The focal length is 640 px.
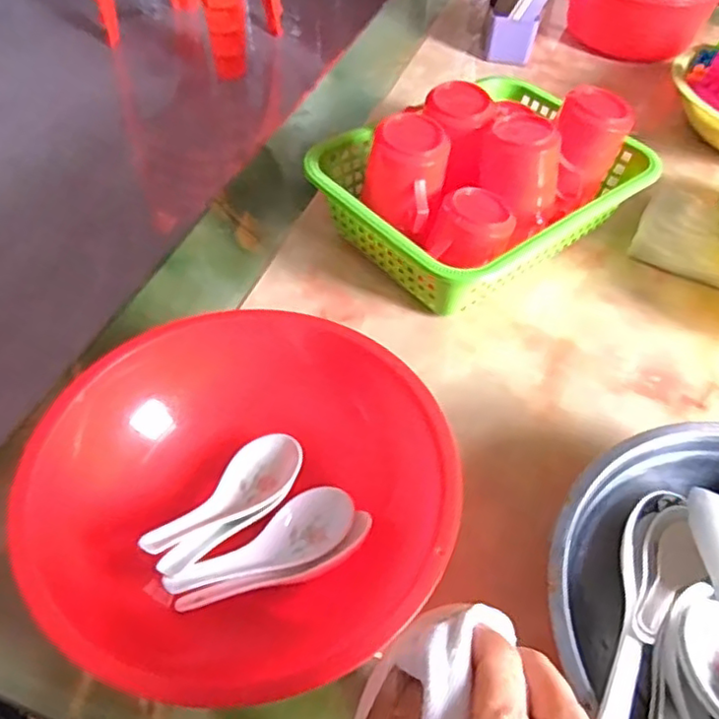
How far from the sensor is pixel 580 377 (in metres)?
0.537

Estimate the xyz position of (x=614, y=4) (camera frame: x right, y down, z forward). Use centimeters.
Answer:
(35.4, -49.4, 89.2)

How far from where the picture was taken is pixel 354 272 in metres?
0.607

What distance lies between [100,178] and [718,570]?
56.29 inches

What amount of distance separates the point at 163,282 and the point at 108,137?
1.216 meters

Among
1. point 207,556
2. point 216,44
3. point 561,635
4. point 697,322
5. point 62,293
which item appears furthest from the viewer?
point 216,44

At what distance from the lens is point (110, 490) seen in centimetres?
40.6

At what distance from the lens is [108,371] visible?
422mm

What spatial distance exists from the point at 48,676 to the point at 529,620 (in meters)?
0.290

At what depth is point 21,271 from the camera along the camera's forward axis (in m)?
1.192

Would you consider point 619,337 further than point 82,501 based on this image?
Yes

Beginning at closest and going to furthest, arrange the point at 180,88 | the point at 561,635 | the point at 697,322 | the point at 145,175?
the point at 561,635
the point at 697,322
the point at 145,175
the point at 180,88

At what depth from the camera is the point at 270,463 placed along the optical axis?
446 millimetres

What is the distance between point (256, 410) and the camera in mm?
453

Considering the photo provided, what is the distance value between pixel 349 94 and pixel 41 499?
0.630m

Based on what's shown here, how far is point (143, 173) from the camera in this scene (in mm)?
1561

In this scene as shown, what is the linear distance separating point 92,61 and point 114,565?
2014 mm

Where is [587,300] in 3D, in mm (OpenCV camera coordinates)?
(213, -55, 599)

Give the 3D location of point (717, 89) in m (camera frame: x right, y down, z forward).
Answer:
(0.414, -0.313, 0.742)

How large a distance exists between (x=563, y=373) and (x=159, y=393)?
0.324 metres

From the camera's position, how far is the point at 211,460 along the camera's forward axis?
451 mm

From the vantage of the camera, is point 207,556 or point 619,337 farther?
point 619,337

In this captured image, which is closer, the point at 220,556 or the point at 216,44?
the point at 220,556
